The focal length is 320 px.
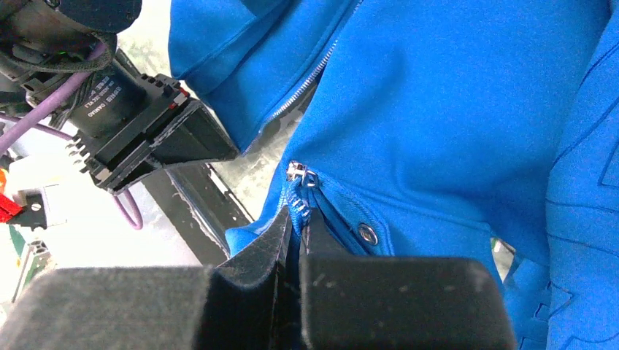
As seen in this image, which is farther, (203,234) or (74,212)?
(74,212)

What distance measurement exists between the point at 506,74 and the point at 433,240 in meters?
0.109

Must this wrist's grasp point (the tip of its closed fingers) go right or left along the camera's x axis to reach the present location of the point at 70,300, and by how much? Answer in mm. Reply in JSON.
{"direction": "left", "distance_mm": 19}

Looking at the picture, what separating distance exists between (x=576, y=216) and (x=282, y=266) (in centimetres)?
17.8

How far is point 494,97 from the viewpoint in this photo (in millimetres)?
189

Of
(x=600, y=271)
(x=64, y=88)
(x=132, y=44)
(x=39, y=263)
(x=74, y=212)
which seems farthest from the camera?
(x=39, y=263)

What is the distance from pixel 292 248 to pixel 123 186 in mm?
213

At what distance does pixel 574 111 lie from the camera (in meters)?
0.175

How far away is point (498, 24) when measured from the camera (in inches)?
7.25

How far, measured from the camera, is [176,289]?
3.2cm

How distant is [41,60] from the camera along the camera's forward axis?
0.630 ft

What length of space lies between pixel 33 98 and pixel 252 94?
16.2 cm

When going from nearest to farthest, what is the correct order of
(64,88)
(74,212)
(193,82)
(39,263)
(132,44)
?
(64,88) < (193,82) < (132,44) < (74,212) < (39,263)

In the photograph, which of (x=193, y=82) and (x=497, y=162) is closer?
(x=497, y=162)

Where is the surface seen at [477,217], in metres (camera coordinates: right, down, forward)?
(0.109, 0.030, 0.211)

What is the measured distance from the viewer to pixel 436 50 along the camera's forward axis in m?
0.196

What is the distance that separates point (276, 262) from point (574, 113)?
0.189 meters

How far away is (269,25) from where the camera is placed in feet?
0.890

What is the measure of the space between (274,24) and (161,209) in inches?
11.99

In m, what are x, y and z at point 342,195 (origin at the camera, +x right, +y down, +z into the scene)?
(0.013, 0.010, 0.150)

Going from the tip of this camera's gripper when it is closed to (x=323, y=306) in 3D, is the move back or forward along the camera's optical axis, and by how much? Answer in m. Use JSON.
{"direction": "back", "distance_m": 0.119}

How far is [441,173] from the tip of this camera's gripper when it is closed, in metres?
0.105

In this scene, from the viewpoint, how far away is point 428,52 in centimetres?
19.7

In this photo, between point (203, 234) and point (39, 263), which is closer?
point (203, 234)

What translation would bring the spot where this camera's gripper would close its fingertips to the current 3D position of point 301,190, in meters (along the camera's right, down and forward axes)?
(0.000, -0.011, -0.014)

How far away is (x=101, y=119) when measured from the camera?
9.11 inches

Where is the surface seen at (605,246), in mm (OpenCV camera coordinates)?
(150, 38, 162)
